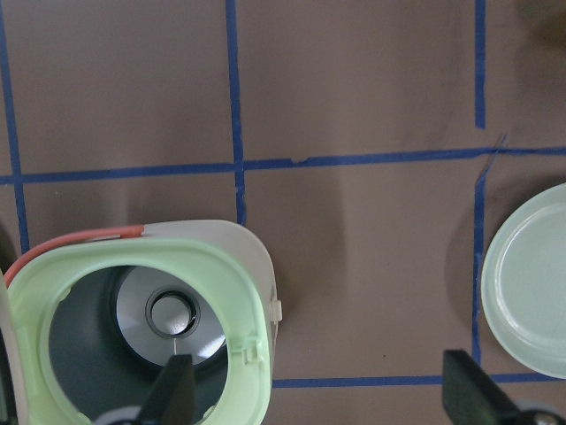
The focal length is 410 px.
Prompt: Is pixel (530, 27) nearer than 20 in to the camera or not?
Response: Yes

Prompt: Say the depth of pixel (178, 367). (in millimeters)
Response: 133 mm

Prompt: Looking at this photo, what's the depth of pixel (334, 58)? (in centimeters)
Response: 40.6 cm

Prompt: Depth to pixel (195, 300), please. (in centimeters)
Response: 38.9 cm

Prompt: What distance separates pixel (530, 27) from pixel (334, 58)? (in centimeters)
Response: 19.0 cm

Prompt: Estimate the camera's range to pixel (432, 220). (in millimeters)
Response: 419 mm

